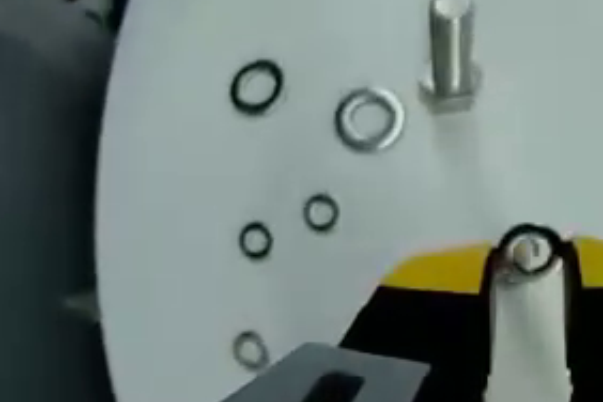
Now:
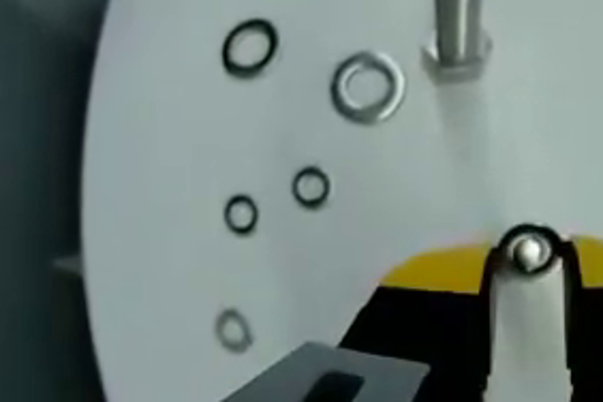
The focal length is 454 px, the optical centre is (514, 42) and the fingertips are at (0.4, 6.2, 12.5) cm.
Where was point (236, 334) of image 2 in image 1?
[253, 354]
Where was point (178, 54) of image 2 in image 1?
[187, 95]
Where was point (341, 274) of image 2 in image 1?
[351, 292]
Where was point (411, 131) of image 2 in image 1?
[412, 158]
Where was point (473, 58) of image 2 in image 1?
[466, 89]
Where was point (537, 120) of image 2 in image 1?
[528, 143]
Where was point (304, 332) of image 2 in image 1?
[308, 338]
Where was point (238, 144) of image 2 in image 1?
[248, 176]
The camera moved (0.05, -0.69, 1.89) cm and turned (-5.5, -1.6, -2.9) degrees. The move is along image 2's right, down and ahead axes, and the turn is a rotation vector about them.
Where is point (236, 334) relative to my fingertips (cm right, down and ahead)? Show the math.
Match in image 1: (253, 354)
Lens distortion: noticeable, but triangulation still works here
Corrected for the turn = (253, 354) rotated by (5.5, 1.6, 2.9) degrees = (270, 278)
Parallax in y = 278 - 334 = -56 px
Pixels from centre = 278 - 42 = 236 px
Depth = (focal length · move down - pixels from centre · move ahead) / parallax = (454 · (-0.69) - 236 · 1.89) / (-56) = (-313.26 - 446.04) / (-56) = -759.3 / (-56) = 13.6 cm
Right of the camera ≈ -11.9 cm
Down from the camera ≈ 12.5 cm
From the fingertips = (right, down, depth) - fingertips = (-11.9, 12.5, 13.6) - (0.4, 6.2, 12.5) = (-12.3, 6.3, 1.1) cm
Between the fingers? no
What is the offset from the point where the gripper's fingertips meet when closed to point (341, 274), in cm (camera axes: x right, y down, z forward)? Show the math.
Match in image 1: (351, 292)
Lens distortion: too large to triangulate
Estimated depth ≈ 16.1 cm
Right of the camera ≈ -7.2 cm
Down from the camera ≈ 9.7 cm
From the fingertips = (right, down, depth) - fingertips = (-7.2, 9.7, 16.1) - (0.4, 6.2, 12.5) = (-7.6, 3.5, 3.6) cm
Between the fingers? no
